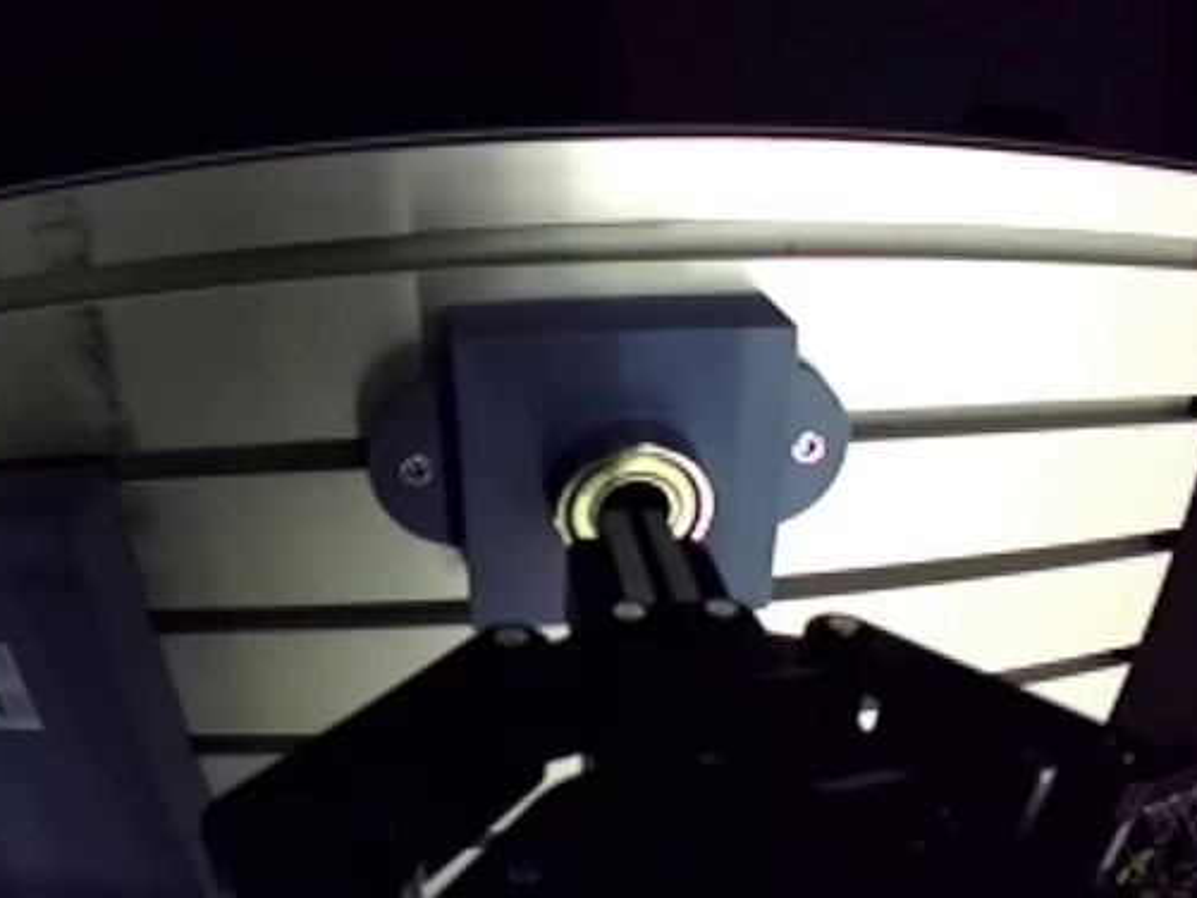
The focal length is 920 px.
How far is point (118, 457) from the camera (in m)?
0.233
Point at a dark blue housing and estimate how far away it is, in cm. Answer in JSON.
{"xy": [610, 383], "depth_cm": 19.2}
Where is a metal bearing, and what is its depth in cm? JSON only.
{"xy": [605, 471], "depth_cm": 19.2}
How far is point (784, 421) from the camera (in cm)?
19.6
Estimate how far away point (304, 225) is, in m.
0.200
